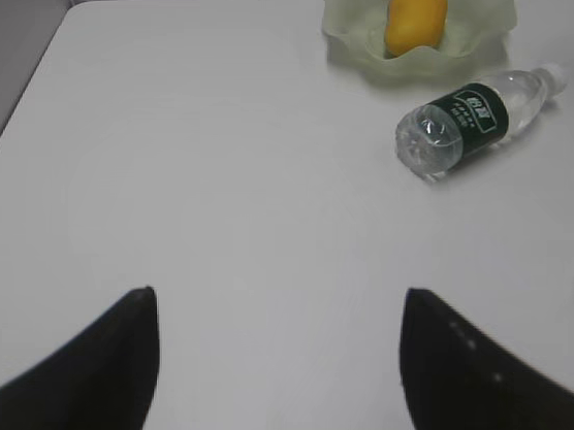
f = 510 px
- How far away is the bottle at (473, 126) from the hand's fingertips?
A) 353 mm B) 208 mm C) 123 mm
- A) 353 mm
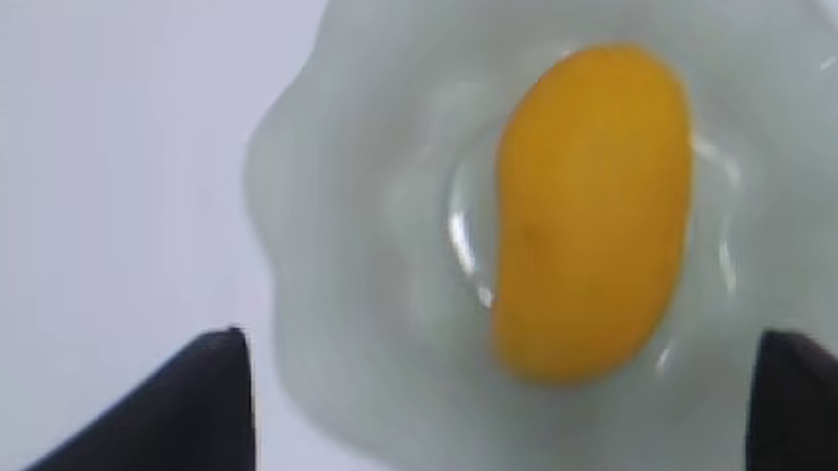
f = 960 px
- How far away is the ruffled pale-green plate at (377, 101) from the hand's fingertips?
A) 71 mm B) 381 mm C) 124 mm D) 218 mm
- D) 218 mm
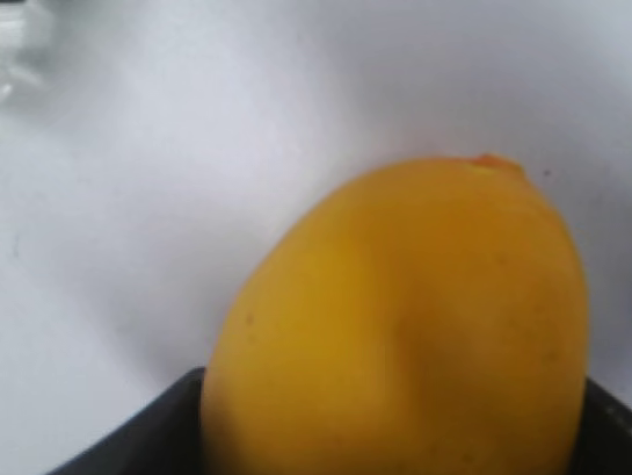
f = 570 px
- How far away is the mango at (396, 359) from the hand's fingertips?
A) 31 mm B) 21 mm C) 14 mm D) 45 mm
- D) 45 mm
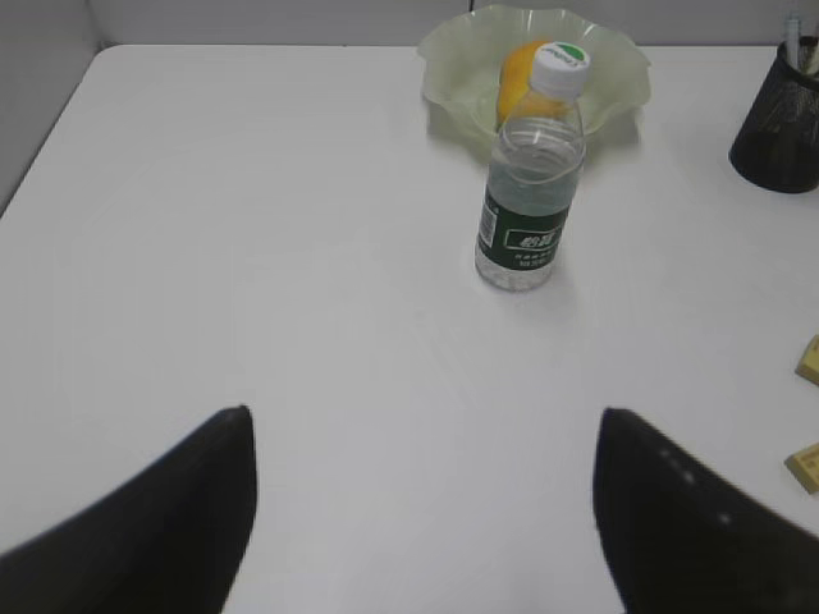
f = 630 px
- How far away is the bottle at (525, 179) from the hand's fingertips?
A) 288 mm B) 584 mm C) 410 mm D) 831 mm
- A) 288 mm
